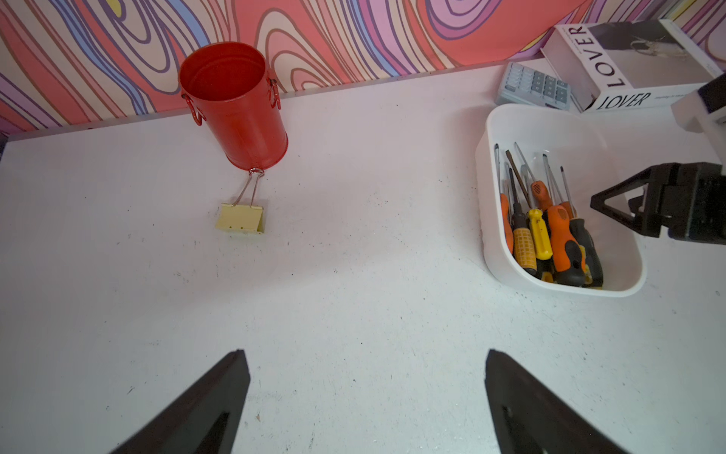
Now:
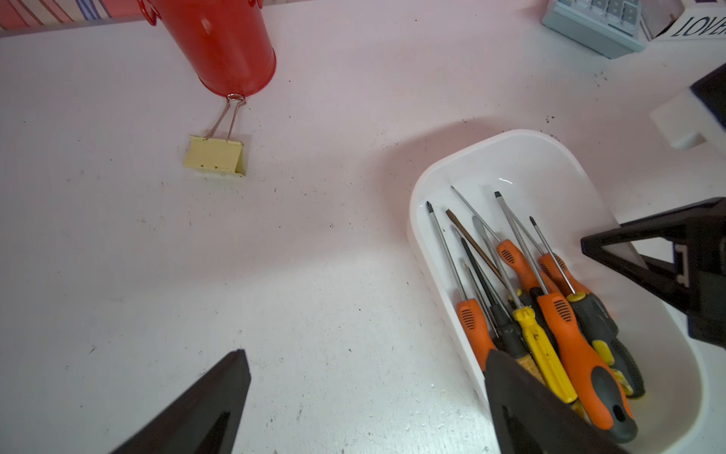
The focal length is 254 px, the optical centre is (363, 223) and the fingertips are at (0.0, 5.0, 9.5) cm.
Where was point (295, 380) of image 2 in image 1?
[307, 410]
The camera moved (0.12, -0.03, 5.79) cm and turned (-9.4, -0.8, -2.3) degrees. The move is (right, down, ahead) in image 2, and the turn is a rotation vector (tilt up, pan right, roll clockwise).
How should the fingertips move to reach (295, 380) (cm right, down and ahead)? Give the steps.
Same point in image 1: (307, 410)
Lens distortion: small, but non-square pixels can throw off triangulation
Estimated depth ~ 22.7 cm
Right of the camera ~ -6.1 cm
Down from the camera ~ 13.2 cm
From the fingertips = (right, down, depth) - fingertips = (-6.1, 13.2, 22.7) - (0.0, 5.0, 9.5) = (-6.1, 8.2, 13.2) cm
Between the fingers? no
